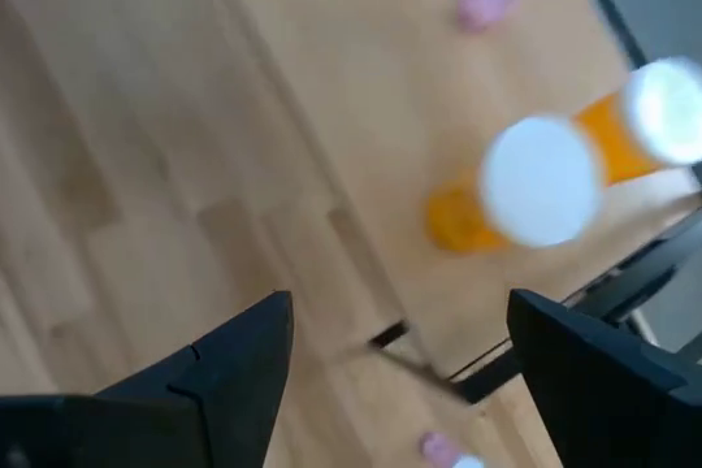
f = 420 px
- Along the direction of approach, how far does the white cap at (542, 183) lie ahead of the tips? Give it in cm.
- The white cap at (542, 183): 4.7cm.
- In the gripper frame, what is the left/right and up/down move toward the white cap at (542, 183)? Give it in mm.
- Move 51mm to the right and 21mm up.
